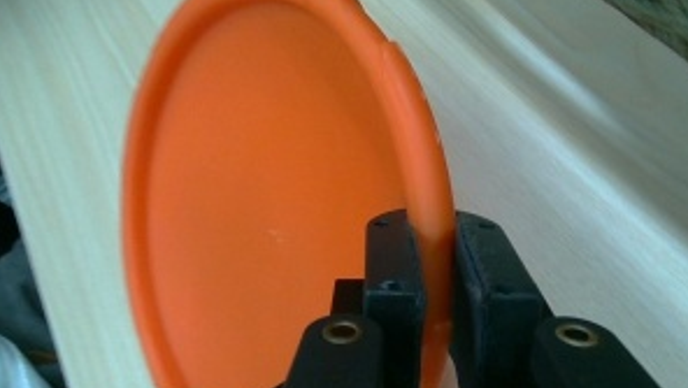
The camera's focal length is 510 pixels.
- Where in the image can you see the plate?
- (x=270, y=226)
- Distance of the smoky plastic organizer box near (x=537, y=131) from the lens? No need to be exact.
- not in the image
